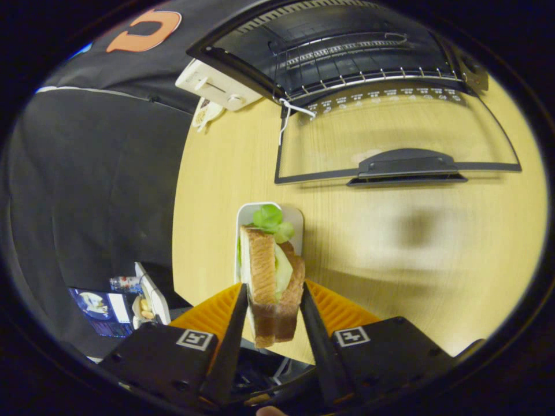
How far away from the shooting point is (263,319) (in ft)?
0.34

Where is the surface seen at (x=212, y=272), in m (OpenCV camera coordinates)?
(-0.127, 0.144, 0.328)

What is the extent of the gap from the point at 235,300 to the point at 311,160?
191mm

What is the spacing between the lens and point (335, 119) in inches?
7.93

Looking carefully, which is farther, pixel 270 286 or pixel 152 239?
pixel 152 239

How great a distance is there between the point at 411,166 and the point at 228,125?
35.4cm

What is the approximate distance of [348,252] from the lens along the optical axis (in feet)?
0.61

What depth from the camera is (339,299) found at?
10.8cm

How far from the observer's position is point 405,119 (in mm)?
148

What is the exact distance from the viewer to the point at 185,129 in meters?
0.77

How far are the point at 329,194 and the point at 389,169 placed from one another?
0.267ft

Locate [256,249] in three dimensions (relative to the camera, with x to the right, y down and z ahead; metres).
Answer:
(-0.013, 0.030, 0.114)

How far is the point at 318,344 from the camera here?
6.4 centimetres

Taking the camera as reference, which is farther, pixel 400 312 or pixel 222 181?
pixel 222 181

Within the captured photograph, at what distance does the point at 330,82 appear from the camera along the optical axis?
17.3 centimetres

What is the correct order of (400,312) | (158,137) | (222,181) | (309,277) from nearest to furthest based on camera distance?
(400,312) < (309,277) < (222,181) < (158,137)

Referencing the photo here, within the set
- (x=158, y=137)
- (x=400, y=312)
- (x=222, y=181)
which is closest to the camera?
(x=400, y=312)

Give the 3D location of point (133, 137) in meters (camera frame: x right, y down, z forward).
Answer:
(-0.643, -0.370, 0.579)

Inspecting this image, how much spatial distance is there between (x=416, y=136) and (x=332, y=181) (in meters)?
0.12

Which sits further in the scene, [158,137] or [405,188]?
[158,137]

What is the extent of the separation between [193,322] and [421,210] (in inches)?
8.56

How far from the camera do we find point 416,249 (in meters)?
0.14

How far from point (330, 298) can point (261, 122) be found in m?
0.31
